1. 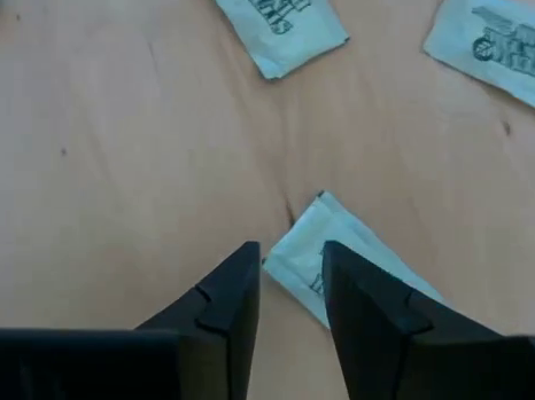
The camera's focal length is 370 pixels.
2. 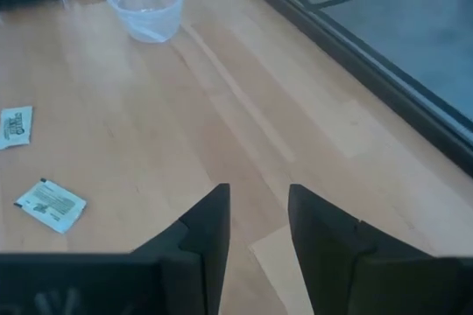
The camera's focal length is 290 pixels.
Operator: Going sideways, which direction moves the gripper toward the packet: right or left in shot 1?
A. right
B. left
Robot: A
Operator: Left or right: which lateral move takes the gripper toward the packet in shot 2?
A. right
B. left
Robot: B
